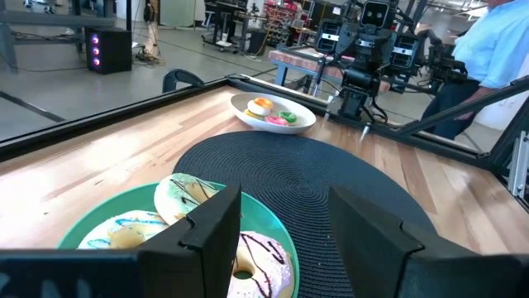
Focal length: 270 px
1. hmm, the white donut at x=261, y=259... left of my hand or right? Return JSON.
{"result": "left"}
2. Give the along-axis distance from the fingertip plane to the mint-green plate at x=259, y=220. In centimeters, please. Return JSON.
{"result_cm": 14.7}
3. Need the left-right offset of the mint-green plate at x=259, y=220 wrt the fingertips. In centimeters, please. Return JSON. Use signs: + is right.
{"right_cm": -1.8}
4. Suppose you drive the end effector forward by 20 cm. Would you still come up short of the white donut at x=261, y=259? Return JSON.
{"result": false}
